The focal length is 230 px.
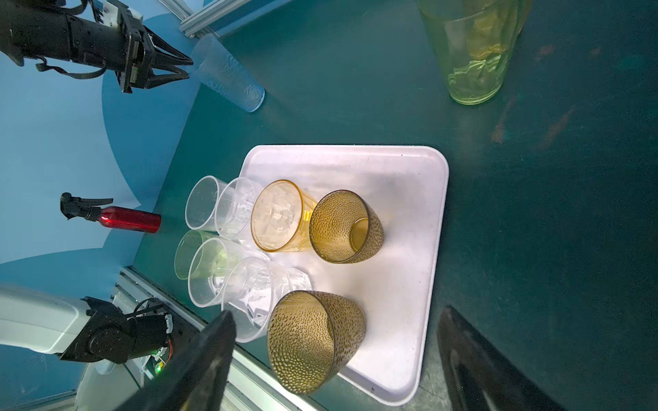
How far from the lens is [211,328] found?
8.0 centimetres

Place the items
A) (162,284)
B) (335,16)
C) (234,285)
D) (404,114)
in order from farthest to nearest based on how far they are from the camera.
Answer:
1. (162,284)
2. (335,16)
3. (404,114)
4. (234,285)

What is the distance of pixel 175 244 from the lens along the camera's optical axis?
0.55 meters

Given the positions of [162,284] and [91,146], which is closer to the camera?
[162,284]

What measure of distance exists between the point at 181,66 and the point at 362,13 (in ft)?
1.18

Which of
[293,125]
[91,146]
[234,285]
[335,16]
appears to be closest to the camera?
[234,285]

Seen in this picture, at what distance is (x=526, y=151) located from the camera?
9.76 inches

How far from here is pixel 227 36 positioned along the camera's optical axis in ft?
2.48

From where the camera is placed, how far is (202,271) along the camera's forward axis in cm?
34.6

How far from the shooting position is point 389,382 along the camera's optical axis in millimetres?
248

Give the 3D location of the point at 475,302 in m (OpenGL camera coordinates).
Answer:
(0.146, -0.108, -0.233)

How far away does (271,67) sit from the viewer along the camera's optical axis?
55.8cm

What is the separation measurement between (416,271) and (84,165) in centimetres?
78.6

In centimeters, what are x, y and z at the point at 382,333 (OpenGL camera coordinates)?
(5.9, -15.6, -26.5)

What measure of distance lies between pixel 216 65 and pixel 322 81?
20.1 centimetres

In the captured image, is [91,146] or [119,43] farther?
[91,146]

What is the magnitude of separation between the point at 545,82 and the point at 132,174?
886mm

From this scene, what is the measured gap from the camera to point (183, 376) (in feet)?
0.20

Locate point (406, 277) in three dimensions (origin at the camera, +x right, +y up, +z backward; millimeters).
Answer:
(88, -97, -270)

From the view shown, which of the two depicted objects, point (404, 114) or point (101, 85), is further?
point (101, 85)

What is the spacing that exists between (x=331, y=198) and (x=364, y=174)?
0.09 meters

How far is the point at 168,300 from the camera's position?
0.49 meters

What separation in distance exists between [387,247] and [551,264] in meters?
0.15
